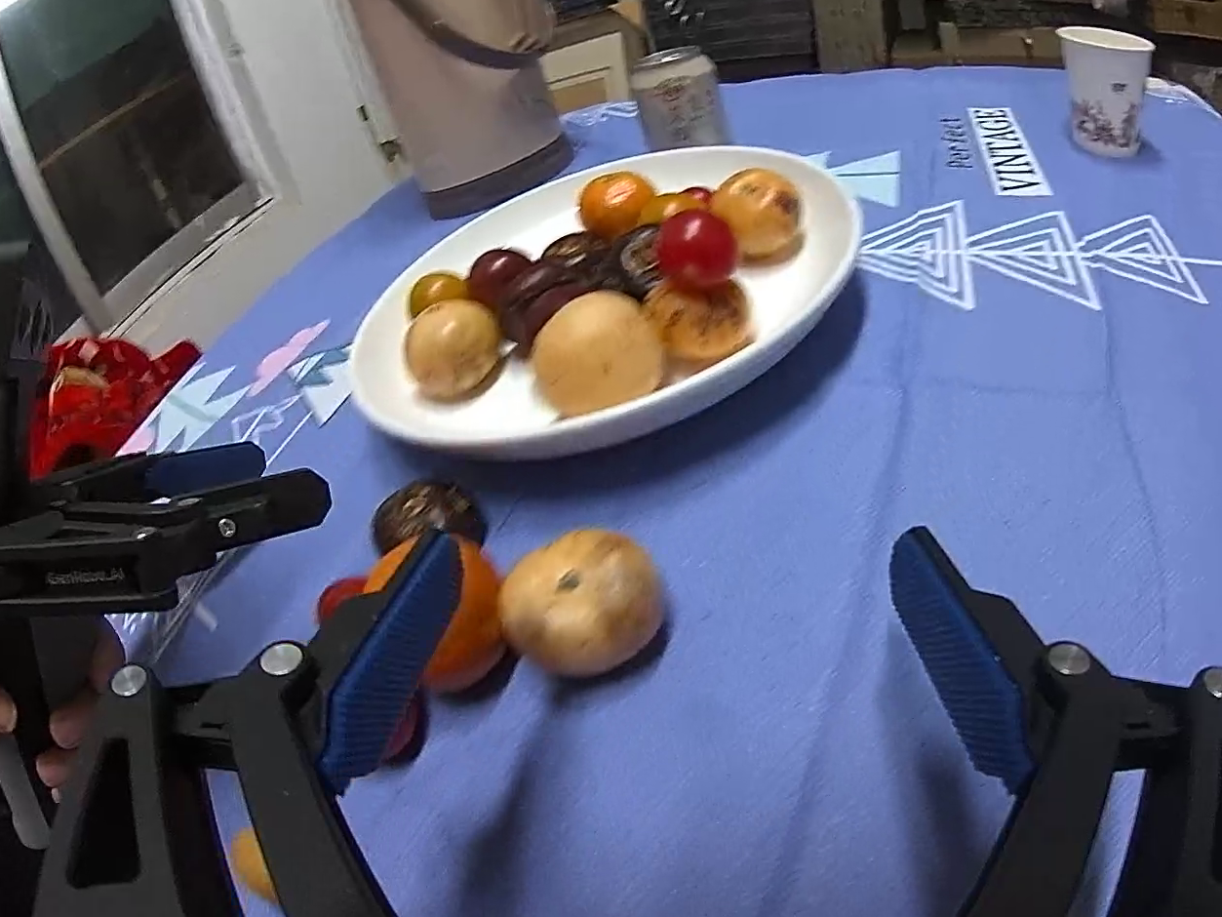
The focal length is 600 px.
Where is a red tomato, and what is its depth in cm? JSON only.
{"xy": [696, 247], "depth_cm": 20.4}
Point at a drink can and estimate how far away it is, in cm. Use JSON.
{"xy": [675, 89], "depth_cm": 38.8}
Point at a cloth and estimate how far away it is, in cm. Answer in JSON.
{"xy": [1162, 418], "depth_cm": 15.9}
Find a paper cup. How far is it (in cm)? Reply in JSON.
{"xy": [1109, 62], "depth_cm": 26.9}
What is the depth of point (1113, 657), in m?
0.111
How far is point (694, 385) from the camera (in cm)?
18.2
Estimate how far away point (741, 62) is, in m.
1.288
